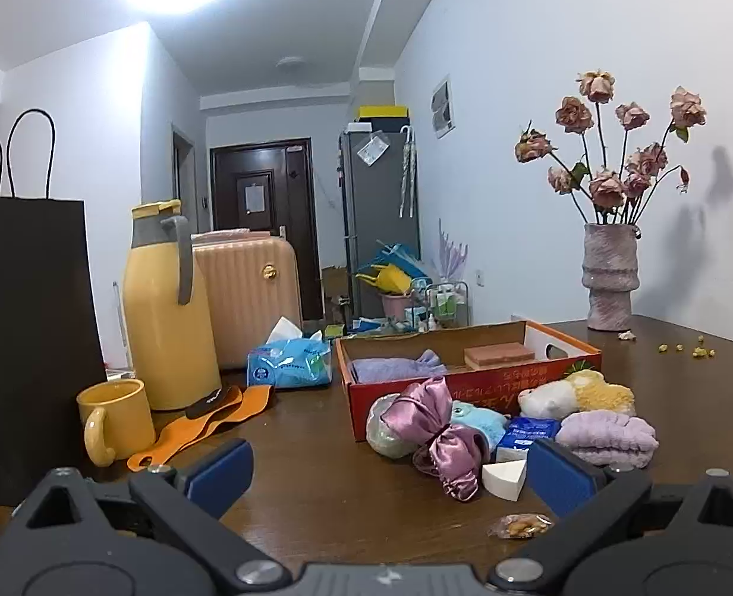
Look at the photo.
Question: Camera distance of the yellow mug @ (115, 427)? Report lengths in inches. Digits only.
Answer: 17.6

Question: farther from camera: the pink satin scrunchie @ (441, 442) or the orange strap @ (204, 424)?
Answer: orange strap

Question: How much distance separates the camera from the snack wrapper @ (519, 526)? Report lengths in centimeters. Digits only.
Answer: 29.2

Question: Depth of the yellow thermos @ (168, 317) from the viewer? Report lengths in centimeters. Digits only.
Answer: 60.0

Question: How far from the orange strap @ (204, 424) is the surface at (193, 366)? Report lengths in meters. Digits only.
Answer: 0.121

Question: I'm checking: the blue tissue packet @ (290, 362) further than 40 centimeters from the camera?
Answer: yes

